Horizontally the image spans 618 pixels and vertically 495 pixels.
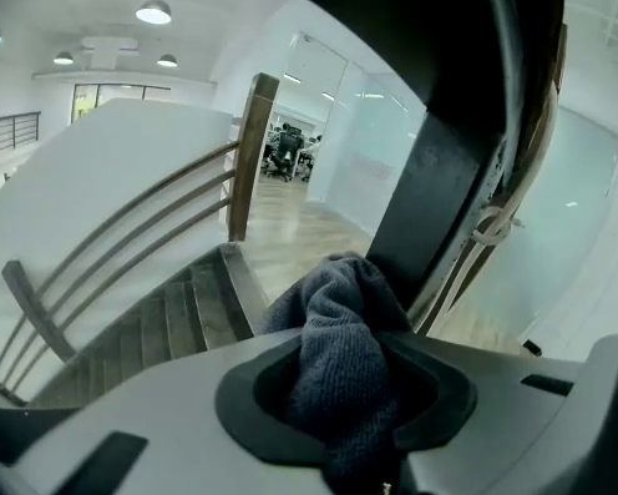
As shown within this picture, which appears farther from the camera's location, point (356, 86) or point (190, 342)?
point (356, 86)

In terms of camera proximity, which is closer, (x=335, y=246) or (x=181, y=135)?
(x=181, y=135)

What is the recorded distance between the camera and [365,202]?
274.4 centimetres

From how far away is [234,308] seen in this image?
3.979 ft

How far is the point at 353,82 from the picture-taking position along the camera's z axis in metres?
2.336

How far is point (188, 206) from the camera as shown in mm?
1322

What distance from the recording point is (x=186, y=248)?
145.2 centimetres

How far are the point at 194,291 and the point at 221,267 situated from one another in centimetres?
27.9

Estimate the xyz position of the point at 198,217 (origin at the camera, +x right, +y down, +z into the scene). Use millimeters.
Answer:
(-865, -222, 1394)

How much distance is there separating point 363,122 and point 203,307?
316.9 cm

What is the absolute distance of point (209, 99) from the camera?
194.43 inches

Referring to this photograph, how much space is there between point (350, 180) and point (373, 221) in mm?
818

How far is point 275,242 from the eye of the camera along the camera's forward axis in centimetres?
178.5

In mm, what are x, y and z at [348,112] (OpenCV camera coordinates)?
(581, -2218, 2615)

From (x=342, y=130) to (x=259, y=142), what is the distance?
7.041 ft

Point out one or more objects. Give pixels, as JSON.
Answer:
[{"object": "bunched grey knitted cloth", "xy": [338, 348]}]

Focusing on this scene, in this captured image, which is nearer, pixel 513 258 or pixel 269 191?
pixel 513 258

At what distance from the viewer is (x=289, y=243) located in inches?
72.59
